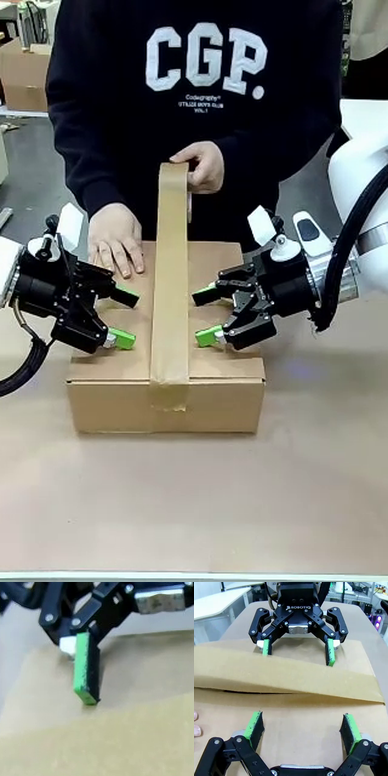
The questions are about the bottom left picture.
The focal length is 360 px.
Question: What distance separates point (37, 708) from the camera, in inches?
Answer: 8.9 in

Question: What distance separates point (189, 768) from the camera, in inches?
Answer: 6.1 in

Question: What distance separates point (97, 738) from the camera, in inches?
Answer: 7.3 in

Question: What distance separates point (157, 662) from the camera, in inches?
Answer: 9.2 in

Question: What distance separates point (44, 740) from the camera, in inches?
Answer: 7.8 in

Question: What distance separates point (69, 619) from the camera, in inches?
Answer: 8.9 in

